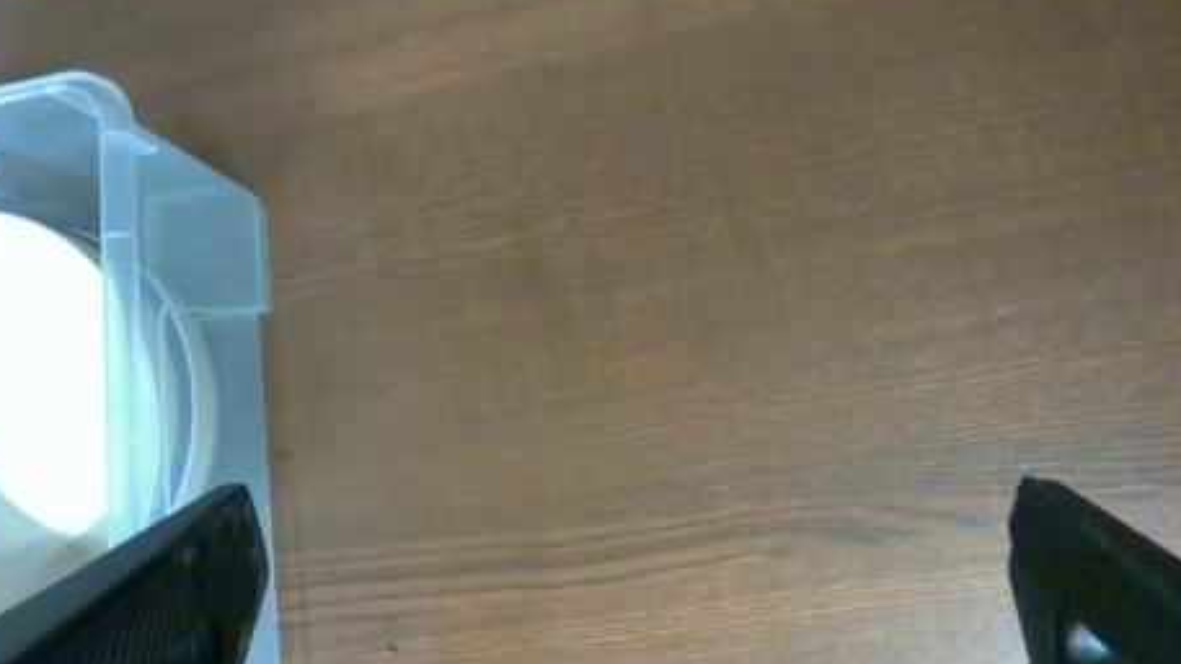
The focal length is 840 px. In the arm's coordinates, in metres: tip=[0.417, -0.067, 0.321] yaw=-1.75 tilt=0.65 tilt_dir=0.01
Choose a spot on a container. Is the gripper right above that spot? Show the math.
Container: at (32, 148)
Spot straight below the gripper: (714, 430)
Error right in the picture ≈ -0.314 m
Error up in the picture ≈ 0.129 m
Picture right, in the arm's axes = (cos(yaw), sin(yaw)) = (cos(-1.75), sin(-1.75)) = (-0.178, -0.984)
Picture up, in the arm's axes = (-sin(yaw), cos(yaw)) = (0.984, -0.178)
Move = error right * picture right + error up * picture up = -0.314 * (-0.178, -0.984) + 0.129 * (0.984, -0.178) = (0.183, 0.286) m
Target = tip + move = (0.417, -0.067) + (0.183, 0.286) = (0.600, 0.219) m
Length of the move = sqrt(0.183^2 + 0.286^2) = 0.340 m
Lined up (within 0.02 m)? 0.340 >= 0.02, so no
